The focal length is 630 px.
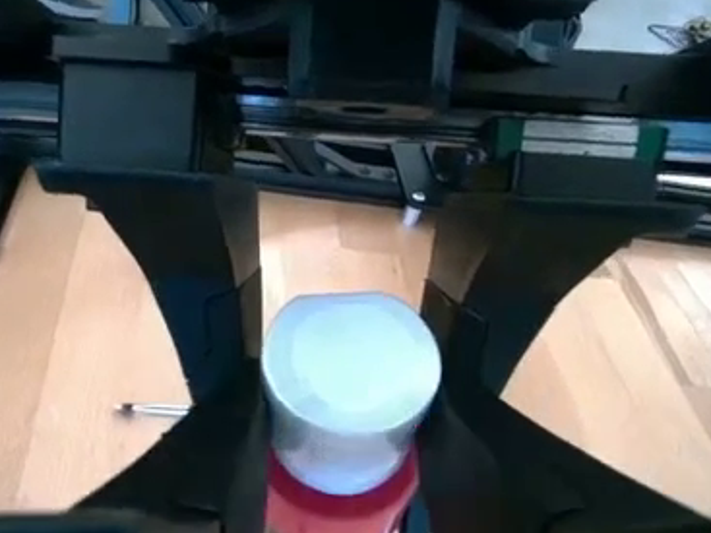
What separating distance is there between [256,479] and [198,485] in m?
0.02

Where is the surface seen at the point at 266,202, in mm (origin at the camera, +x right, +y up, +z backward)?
(-71, 50, -491)

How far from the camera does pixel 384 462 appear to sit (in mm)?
94

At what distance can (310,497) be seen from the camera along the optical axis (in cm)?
9.8

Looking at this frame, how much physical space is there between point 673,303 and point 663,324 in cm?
3.4

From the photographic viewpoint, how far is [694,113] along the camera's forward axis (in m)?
0.10

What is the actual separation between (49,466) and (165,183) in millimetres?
265

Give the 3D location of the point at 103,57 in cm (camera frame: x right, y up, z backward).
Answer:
(-3.6, 3.0, -8.6)

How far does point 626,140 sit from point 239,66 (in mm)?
59

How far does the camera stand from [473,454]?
78 mm

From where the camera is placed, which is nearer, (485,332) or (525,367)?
(485,332)

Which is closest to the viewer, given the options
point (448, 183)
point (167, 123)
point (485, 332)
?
point (167, 123)

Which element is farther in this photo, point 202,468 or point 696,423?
point 696,423

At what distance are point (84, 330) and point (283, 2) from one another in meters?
0.32

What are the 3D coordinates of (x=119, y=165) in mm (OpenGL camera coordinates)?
(-33, 14, -85)

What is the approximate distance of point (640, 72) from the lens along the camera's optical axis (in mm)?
102

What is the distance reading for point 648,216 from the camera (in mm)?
95

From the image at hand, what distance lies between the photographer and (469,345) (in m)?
0.11

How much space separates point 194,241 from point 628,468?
38.8 centimetres

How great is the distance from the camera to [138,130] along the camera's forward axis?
3.35 inches

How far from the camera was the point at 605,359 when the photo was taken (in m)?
0.47

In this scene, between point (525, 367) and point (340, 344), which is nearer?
point (340, 344)

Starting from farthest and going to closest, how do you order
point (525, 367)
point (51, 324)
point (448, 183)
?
point (448, 183), point (525, 367), point (51, 324)
